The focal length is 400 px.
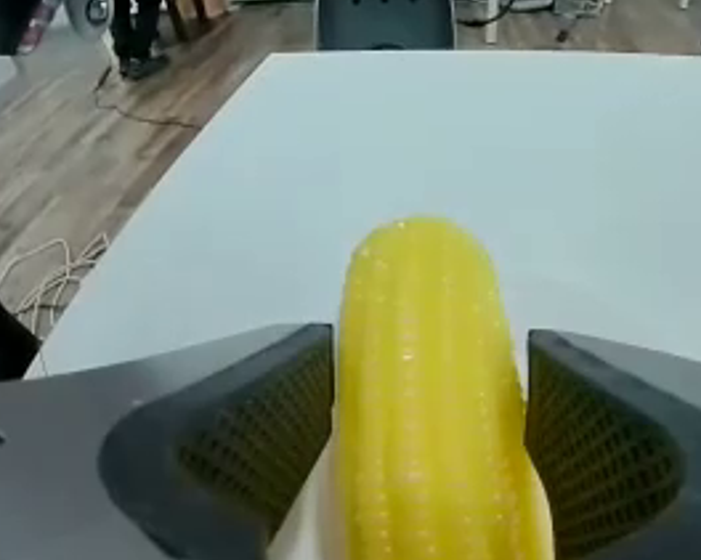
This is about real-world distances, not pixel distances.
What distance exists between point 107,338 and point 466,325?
0.158m

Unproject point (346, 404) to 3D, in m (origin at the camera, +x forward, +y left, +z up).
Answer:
(0.119, 0.002, -0.035)

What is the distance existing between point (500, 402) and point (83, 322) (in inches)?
7.28

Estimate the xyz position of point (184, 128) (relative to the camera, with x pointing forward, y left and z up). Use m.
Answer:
(1.754, 0.793, 0.650)

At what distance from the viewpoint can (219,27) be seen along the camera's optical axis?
2558 mm

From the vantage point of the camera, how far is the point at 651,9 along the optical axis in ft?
6.495

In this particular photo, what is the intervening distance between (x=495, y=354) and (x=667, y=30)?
3038mm

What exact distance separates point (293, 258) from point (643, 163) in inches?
8.38

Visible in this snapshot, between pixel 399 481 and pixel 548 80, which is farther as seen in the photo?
pixel 548 80

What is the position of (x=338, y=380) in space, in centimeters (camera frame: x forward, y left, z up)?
(12.3, 0.4, -2.9)

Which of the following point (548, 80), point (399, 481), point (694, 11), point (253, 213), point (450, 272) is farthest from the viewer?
point (694, 11)

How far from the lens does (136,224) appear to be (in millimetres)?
228

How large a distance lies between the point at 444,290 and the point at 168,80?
2.521 m

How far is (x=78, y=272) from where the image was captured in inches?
52.04

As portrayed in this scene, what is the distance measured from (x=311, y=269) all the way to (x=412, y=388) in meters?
0.096

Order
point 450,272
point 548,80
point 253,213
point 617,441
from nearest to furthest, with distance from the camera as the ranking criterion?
point 617,441 < point 450,272 < point 253,213 < point 548,80

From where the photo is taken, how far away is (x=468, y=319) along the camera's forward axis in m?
0.116

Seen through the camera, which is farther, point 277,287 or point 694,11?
point 694,11

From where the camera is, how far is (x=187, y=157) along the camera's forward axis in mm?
263

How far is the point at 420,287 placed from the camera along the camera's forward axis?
12.0 cm

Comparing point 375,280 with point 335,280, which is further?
point 335,280

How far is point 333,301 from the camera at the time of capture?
18.2cm

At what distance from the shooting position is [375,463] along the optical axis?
0.105 m
